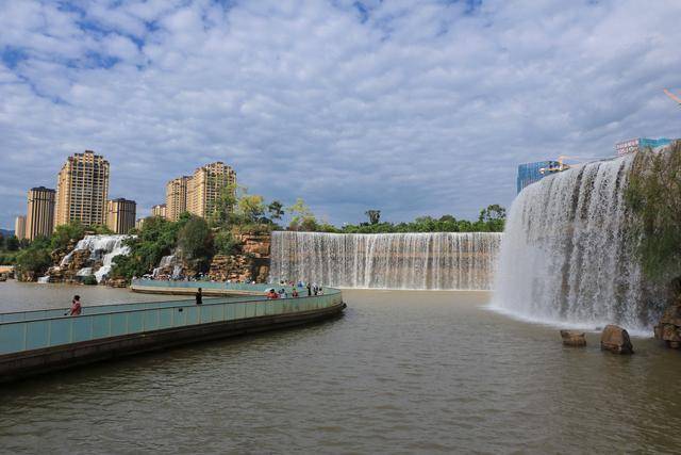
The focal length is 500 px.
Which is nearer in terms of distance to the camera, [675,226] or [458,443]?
[458,443]

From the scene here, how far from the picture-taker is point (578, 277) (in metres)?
25.4

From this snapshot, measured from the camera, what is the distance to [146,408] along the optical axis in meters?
10.6

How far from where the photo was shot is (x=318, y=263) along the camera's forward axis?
205 ft

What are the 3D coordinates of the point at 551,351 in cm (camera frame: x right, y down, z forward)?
(729, 426, 1708)

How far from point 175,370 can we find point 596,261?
2012cm

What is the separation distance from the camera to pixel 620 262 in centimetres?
2305

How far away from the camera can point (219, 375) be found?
45.1 feet

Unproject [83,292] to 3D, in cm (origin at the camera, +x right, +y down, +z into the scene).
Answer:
(-2503, 632, 4822)

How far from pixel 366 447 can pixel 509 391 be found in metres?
4.99

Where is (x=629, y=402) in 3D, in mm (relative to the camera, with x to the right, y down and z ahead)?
(6543, 3952, 11211)

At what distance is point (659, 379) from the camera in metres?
13.2

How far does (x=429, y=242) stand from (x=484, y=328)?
123 feet

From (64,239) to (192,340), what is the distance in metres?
69.0

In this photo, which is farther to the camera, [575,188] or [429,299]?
[429,299]

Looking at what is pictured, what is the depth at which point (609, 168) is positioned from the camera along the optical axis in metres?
24.3

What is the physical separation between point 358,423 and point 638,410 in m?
6.09

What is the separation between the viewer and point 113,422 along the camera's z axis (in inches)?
382

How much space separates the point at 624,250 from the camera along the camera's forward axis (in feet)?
75.7

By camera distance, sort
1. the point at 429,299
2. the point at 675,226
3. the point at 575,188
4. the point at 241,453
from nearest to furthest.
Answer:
the point at 241,453 → the point at 675,226 → the point at 575,188 → the point at 429,299

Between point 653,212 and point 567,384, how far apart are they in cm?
961

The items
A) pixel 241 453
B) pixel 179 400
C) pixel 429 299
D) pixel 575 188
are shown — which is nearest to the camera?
pixel 241 453

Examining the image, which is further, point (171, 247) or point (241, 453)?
point (171, 247)
